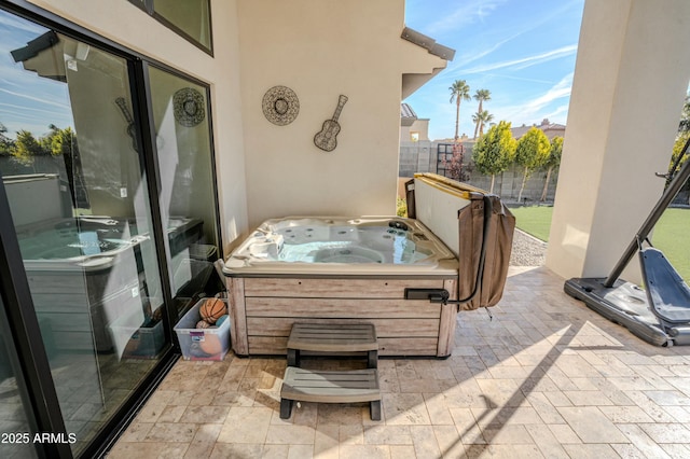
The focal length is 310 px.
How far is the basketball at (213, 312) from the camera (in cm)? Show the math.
Endpoints: (199, 311), (227, 311)
Physical span ≈ 20.7 cm
Span in pixels = 227 − 199 = 28 px
Distance from the camera = focal length × physical span ÷ span in pixels = 310 × 20.7 ÷ 28 = 229.2 cm
